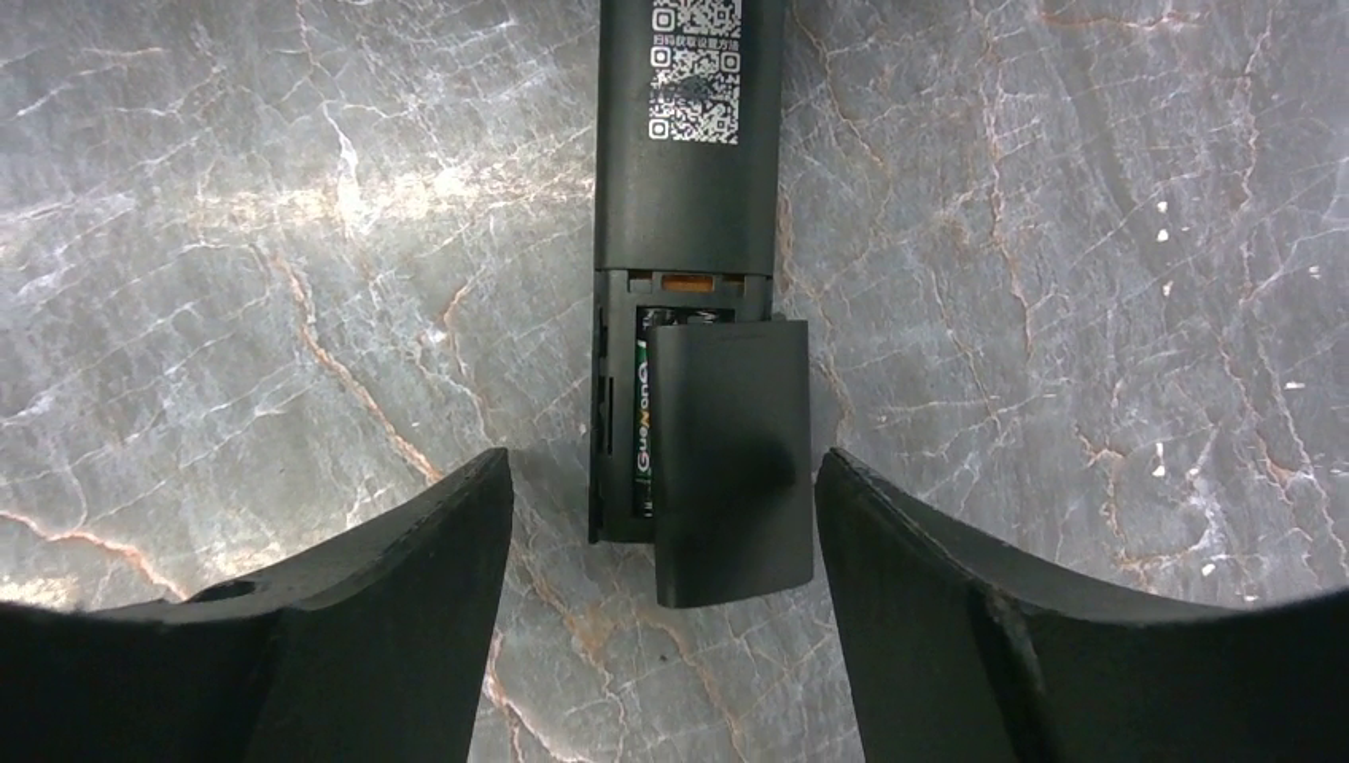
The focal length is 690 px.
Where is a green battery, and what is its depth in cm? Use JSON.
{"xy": [653, 317], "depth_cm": 14.7}
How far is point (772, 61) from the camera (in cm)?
14.4
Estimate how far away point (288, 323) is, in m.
0.150
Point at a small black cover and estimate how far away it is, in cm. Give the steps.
Position in the image: (727, 366)
Endpoints: (728, 324), (735, 599)
Apparent size = sqrt((735 - 728)^2 + (599 - 324)^2) = 275 px
Real size: about 5.8 cm
Depth = focal length * real size / apparent size = 690 * 5.8 / 275 = 14.6 cm
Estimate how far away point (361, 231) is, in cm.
15.1
